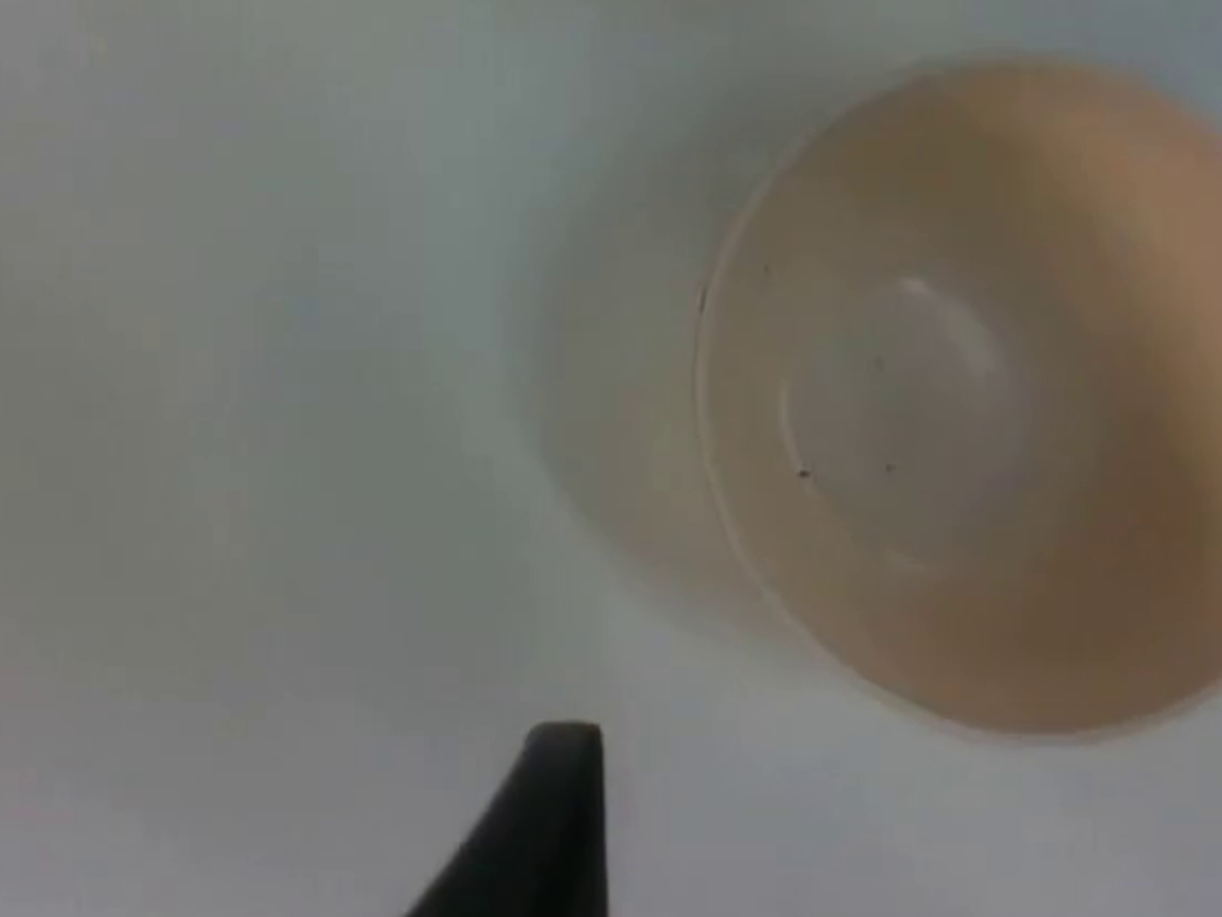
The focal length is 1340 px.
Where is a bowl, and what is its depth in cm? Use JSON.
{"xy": [1018, 374], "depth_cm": 34.8}
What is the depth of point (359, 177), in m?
0.32
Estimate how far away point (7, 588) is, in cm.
30.2
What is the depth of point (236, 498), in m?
0.31
